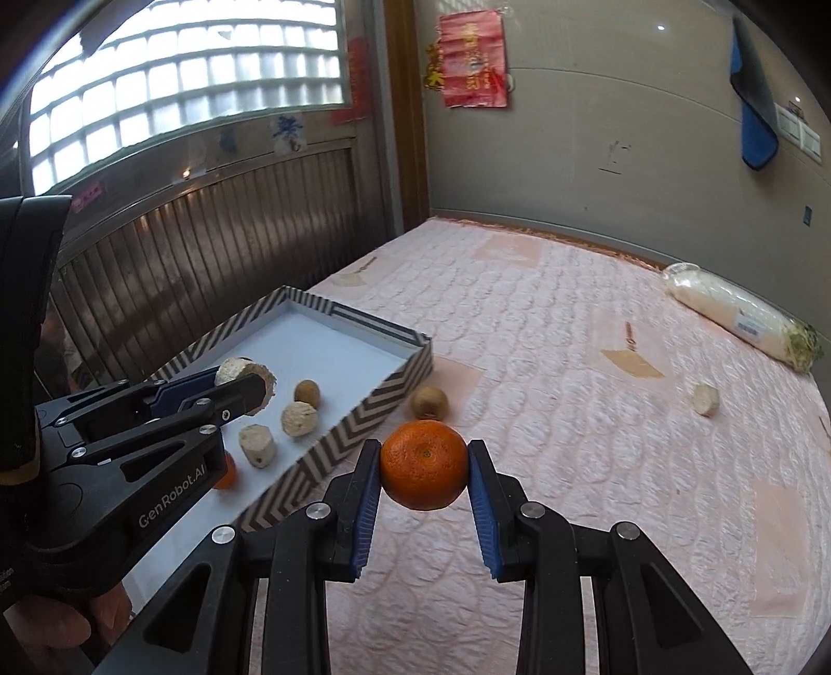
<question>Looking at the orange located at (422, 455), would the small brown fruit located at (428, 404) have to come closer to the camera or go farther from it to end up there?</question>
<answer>Closer</answer>
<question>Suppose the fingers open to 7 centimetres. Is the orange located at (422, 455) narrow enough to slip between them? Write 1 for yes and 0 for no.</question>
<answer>1</answer>
